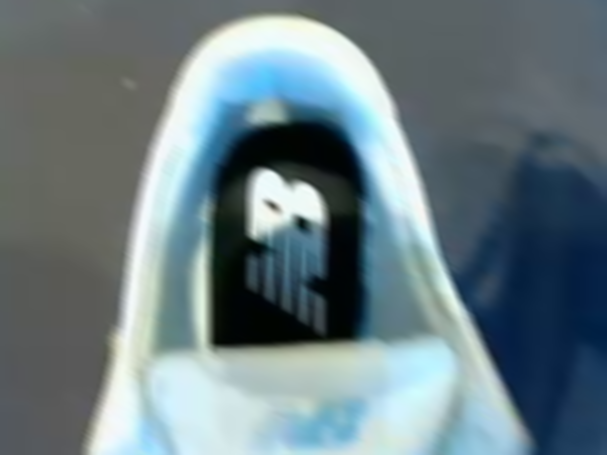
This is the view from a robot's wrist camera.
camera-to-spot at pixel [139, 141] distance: 0.218 m
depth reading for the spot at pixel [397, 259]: 0.138 m
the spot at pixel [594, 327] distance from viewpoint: 0.221 m
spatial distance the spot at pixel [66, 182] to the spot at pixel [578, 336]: 0.273 m
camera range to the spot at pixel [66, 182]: 0.213 m
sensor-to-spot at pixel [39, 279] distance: 0.205 m
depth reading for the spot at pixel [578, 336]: 0.220 m
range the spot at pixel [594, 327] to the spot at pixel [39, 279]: 0.288 m
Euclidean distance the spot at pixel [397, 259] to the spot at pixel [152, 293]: 0.070 m
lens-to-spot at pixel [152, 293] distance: 0.124 m
